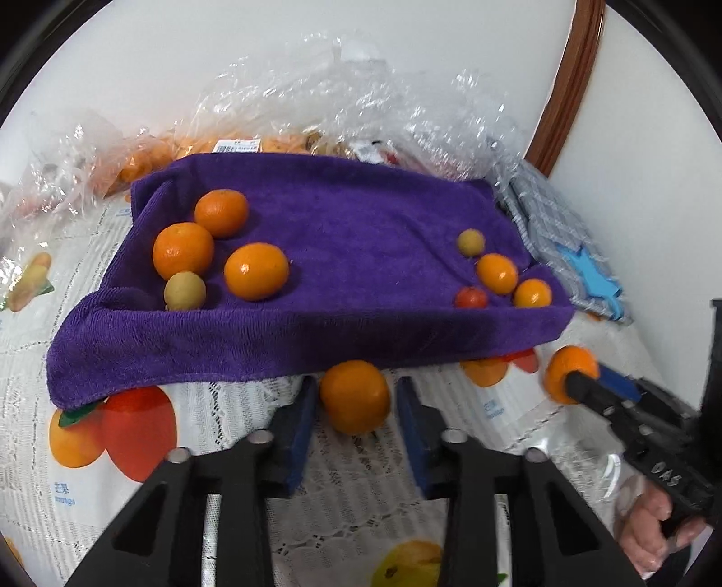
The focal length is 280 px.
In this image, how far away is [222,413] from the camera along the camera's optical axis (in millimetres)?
113

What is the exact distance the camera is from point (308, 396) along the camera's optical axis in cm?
10.5

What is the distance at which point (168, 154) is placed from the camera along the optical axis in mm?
238

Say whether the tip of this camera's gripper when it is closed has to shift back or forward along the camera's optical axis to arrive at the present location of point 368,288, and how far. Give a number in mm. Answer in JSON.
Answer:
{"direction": "forward", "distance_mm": 53}

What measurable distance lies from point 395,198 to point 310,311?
21.7 centimetres

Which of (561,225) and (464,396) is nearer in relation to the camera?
(464,396)

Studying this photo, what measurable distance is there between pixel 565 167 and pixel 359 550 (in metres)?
0.77

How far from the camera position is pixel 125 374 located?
9.6cm

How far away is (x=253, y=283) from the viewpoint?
0.14 m

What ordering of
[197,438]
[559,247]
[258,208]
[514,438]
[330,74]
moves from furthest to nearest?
[559,247] > [330,74] > [258,208] > [514,438] > [197,438]

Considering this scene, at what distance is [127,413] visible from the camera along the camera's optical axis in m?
0.09

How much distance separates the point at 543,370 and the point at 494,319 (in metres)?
0.09

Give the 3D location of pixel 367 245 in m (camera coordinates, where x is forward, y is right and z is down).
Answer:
(0.214, 0.009, -0.053)

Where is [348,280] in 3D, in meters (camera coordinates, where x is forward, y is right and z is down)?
(0.184, -0.006, -0.021)

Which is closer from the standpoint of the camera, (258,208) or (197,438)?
(197,438)

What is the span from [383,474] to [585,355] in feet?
0.49

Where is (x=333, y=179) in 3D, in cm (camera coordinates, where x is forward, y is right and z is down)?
(26.0, -2.3, -13.6)

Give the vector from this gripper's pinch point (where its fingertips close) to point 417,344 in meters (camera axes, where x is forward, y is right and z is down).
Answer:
(0.009, 0.031, -0.018)

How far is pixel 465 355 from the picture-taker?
0.522 ft

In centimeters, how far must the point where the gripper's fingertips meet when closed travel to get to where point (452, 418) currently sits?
5.9

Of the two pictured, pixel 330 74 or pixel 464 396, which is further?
pixel 330 74

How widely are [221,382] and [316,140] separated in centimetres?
30.1

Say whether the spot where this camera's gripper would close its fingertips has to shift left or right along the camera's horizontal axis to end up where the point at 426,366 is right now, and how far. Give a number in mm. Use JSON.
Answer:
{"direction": "right", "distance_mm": 41}

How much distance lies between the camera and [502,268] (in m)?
0.20

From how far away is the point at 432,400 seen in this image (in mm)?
144

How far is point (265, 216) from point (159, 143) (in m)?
0.22

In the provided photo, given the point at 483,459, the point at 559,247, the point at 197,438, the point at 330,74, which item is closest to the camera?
the point at 483,459
